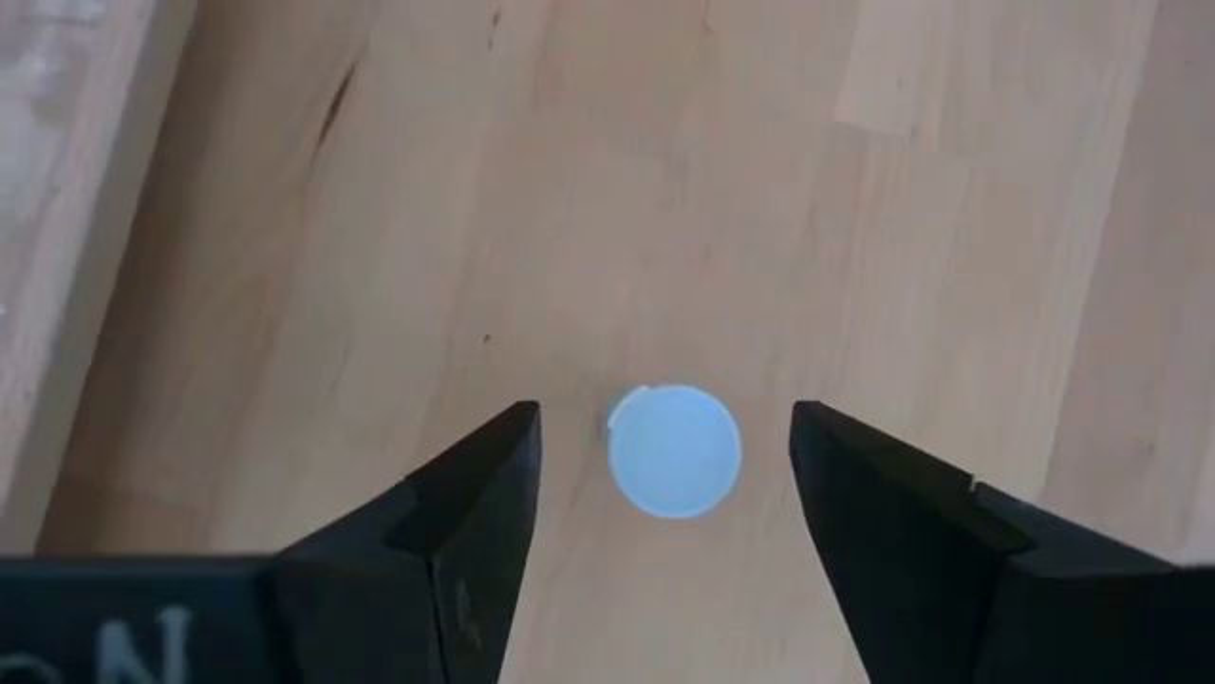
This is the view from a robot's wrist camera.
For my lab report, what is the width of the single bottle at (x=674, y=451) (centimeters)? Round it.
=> 3 centimetres
